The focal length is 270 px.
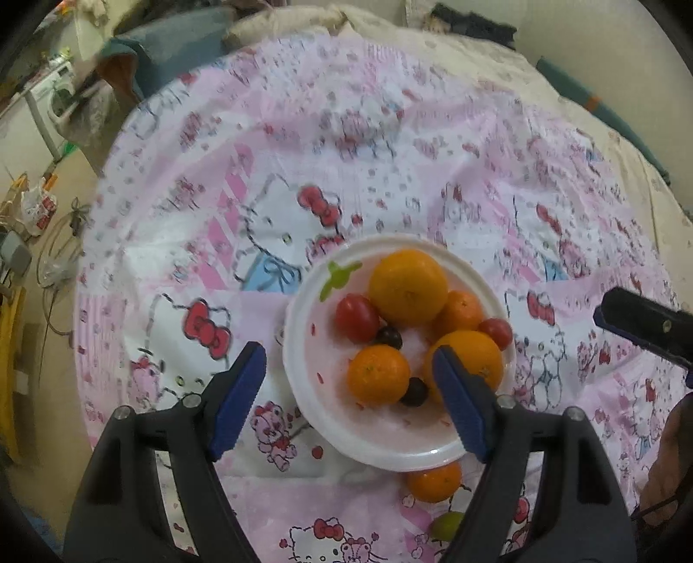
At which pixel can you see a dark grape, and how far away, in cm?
(415, 392), 18.3 cm

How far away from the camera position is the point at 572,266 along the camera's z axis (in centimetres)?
26.8

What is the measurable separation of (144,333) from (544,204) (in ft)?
1.679

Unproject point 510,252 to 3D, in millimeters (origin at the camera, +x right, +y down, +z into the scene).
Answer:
(190, -29, 271)

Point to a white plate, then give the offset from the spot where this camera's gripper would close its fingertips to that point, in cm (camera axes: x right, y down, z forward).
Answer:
(303, 390), offset (-3.0, 4.1, 3.5)

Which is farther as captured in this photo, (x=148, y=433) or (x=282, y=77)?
(x=282, y=77)

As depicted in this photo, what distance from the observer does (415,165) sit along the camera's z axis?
0.302 metres

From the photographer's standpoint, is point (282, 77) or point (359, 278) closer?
point (359, 278)

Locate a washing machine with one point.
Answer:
[56,100]

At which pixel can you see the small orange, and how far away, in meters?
(379, 375), 0.171 meters

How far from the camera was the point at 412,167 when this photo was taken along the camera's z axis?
0.299 m

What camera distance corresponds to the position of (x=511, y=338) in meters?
0.194

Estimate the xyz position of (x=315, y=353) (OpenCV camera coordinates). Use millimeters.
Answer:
(-25, 57, 194)

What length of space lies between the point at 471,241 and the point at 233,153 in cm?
27.8

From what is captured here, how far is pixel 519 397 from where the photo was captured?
193 mm

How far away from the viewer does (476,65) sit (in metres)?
0.691

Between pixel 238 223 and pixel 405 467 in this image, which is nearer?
pixel 405 467

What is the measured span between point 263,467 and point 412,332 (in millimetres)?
164

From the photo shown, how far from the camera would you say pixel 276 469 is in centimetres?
15.1

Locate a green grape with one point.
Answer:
(446,526)

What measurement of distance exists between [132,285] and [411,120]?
40.5cm

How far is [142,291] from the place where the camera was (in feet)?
0.575
